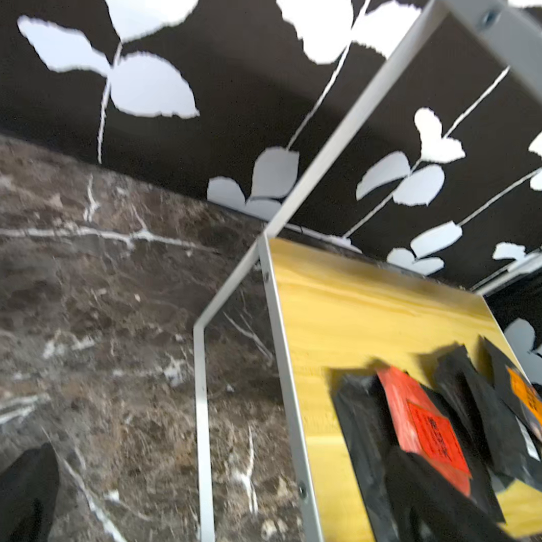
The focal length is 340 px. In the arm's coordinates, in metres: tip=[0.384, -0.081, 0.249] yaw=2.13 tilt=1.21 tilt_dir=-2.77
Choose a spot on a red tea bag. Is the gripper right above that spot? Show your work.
Red tea bag: at (424, 429)
Spot straight below the gripper: (94, 538)
Offset right in the image ≈ 0.165 m
Offset up in the image ≈ 0.047 m
Image right, in the arm's axes = (cos(yaw), sin(yaw)) = (cos(2.13), sin(2.13)) = (-0.531, 0.848)
Image up, in the arm's axes = (-sin(yaw), cos(yaw)) = (-0.848, -0.531)
Move = offset right × image right + offset up × image up = 0.165 × (-0.531, 0.848) + 0.047 × (-0.848, -0.531) = (-0.127, 0.115) m
New position = tip + move = (0.384, -0.081) + (-0.127, 0.115) = (0.257, 0.034) m
Distance to move = √((-0.127)² + 0.115²) = 0.171 m
Lined up (within 0.02 m)? 0.171 ≥ 0.02, so no
